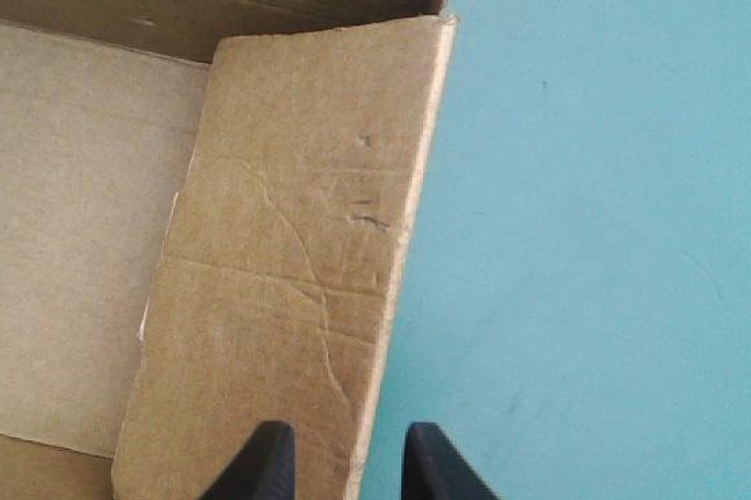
Input: How distant is the box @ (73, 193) from the gripper fingertips in cm?
Output: 21.9 cm
